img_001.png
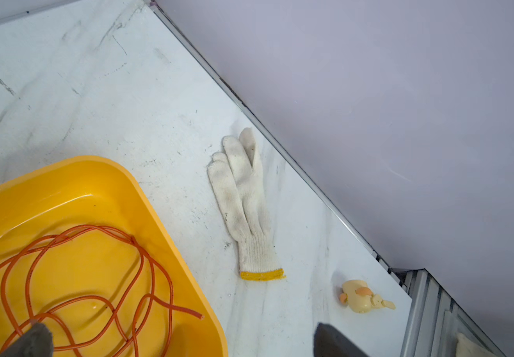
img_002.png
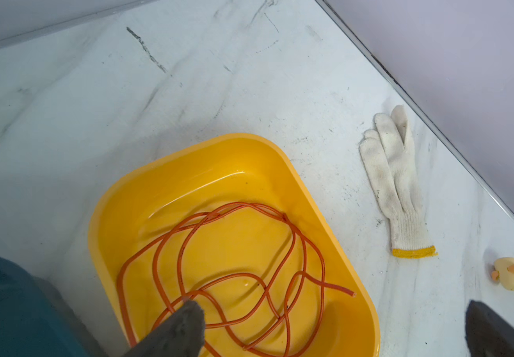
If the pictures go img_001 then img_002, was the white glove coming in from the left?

yes

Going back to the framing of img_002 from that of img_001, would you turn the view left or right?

left

